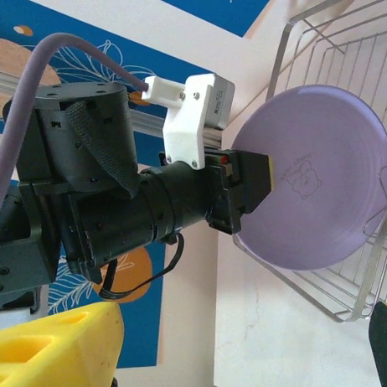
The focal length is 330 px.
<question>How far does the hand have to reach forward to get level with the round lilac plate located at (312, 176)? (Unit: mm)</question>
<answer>273</answer>
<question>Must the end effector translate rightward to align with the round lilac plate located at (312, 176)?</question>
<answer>Yes.</answer>
